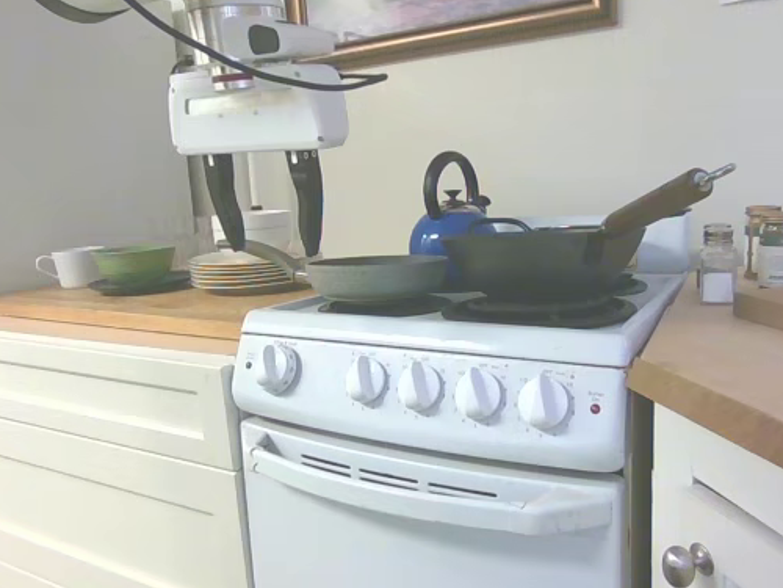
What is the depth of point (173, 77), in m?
0.62
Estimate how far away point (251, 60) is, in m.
0.53
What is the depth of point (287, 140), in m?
0.55
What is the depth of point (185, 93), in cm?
60.0
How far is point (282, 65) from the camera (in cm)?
52.5
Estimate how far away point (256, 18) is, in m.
0.53
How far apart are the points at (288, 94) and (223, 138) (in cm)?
9.2
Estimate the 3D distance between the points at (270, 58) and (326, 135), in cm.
7.8
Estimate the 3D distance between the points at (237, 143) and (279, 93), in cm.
7.1
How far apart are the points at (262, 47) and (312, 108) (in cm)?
6.5
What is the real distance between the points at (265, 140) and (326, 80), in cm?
8.3
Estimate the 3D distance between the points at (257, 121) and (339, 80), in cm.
8.5
